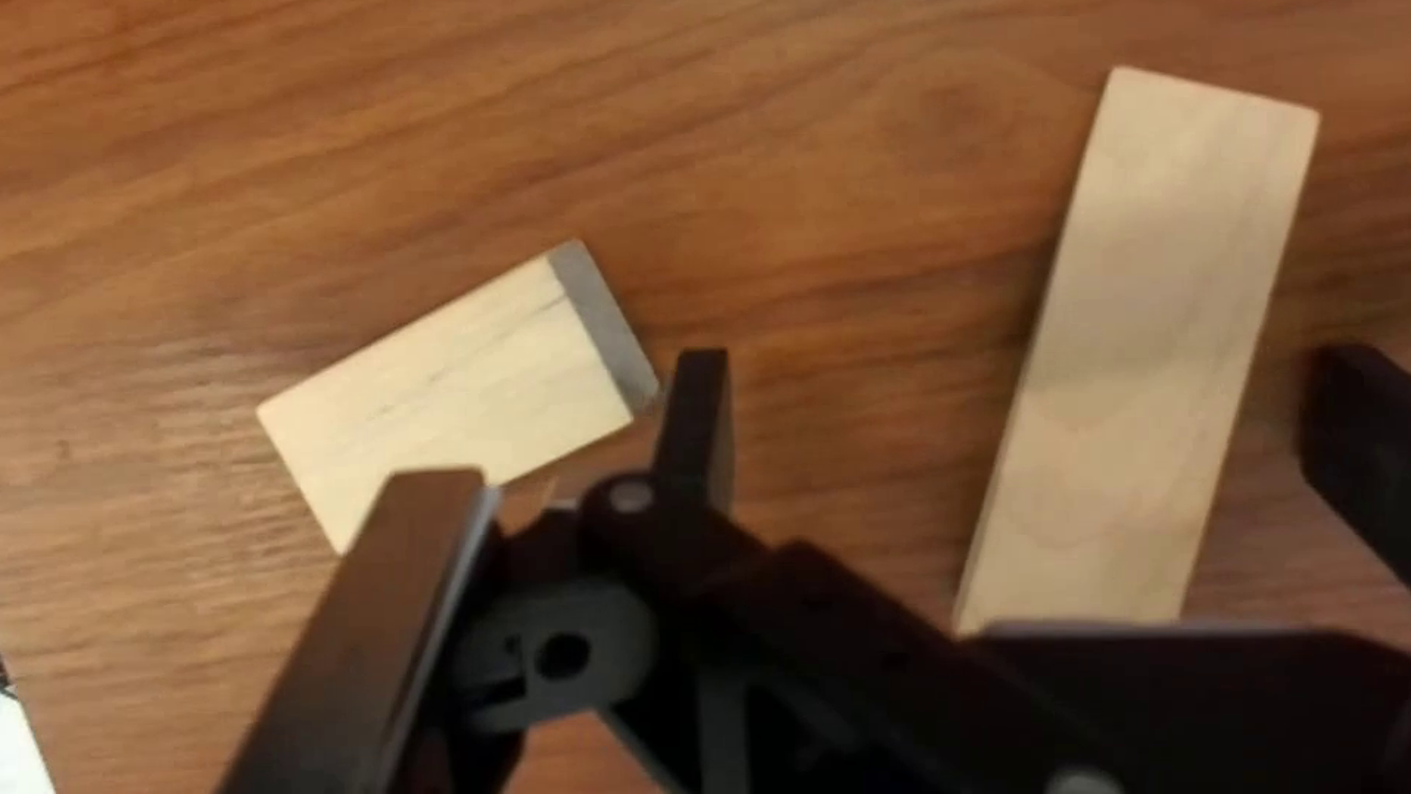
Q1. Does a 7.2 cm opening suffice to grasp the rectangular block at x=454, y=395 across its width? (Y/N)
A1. Y

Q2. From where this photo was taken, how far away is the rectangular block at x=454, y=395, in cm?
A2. 17.5

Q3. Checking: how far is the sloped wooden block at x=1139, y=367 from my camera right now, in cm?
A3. 16.2

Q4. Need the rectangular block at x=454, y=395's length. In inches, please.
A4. 2.5

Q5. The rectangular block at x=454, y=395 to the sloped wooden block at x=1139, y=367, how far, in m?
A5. 0.108

